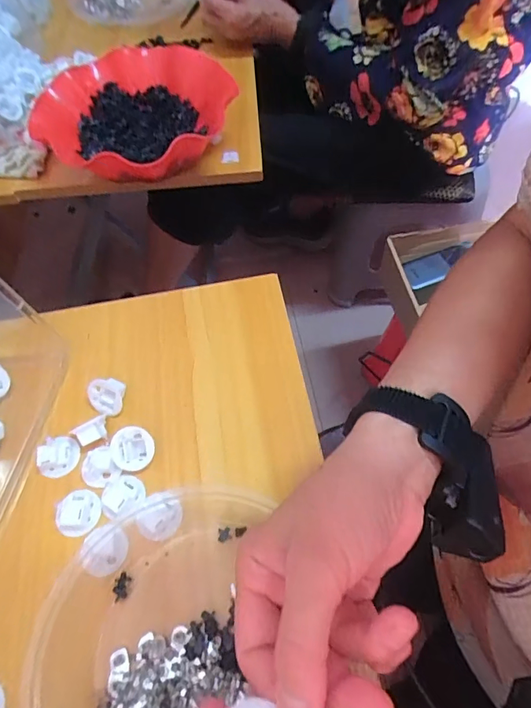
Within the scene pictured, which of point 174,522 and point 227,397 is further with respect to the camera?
point 227,397

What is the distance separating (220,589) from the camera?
0.297m

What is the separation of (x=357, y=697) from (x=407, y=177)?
722 mm

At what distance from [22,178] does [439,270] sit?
1.892 ft

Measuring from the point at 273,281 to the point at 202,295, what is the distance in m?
0.071

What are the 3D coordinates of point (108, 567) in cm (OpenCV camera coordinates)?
(-10.9, 14.9, 30.7)

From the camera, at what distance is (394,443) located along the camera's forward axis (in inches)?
8.47

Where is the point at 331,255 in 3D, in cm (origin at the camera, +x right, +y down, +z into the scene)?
(17.0, -25.5, 114.8)

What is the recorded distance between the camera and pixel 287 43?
632 mm

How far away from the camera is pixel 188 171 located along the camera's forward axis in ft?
1.709

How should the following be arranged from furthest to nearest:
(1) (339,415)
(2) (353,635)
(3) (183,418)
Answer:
1. (1) (339,415)
2. (3) (183,418)
3. (2) (353,635)

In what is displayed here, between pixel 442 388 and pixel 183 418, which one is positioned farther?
pixel 183 418

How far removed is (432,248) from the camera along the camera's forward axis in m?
0.723

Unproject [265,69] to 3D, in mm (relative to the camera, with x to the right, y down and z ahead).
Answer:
(0, -424, 659)

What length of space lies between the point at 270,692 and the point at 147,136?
0.578 m

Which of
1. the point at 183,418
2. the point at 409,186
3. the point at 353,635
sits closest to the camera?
the point at 353,635

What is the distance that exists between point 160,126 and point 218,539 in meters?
0.499

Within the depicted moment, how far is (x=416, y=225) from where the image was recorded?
850 millimetres

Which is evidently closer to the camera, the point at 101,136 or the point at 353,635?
the point at 353,635

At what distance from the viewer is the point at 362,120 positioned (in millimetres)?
658

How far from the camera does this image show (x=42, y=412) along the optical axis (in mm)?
373

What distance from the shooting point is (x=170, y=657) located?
0.277m

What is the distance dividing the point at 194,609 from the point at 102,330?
9.71 inches
